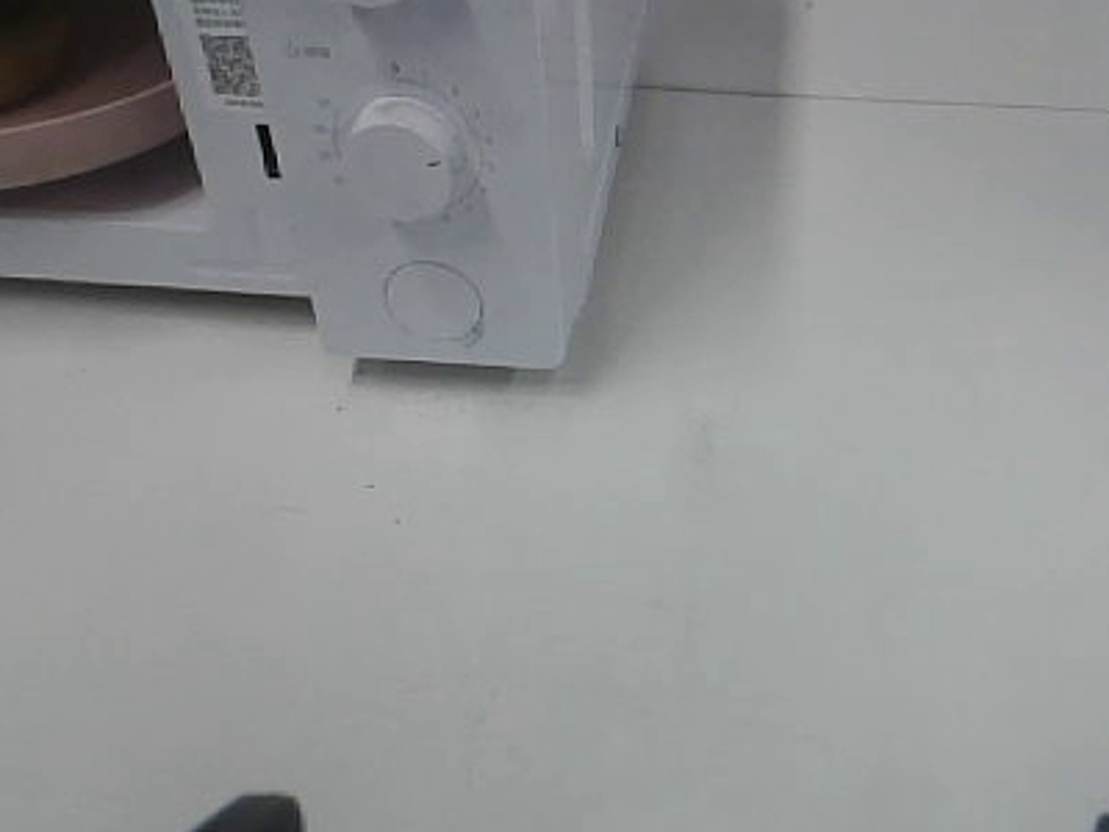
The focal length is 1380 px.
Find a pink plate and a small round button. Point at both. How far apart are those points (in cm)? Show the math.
Pink plate: pixel (106, 112), depth: about 50.8 cm
Small round button: pixel (433, 300), depth: about 49.5 cm
Difference in the image plane: about 14.0 cm
Depth difference = 50.8 - 49.5 = 1.3 cm
Straight-line distance = sqrt(difference in the image plane^2 + depth difference^2) = sqrt(14.0^2 + 1.3^2) = 14.1 cm
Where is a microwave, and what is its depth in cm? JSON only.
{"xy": [364, 120], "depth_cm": 43.5}
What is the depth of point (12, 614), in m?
0.46
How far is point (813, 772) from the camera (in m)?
0.41
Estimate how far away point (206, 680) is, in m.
0.44
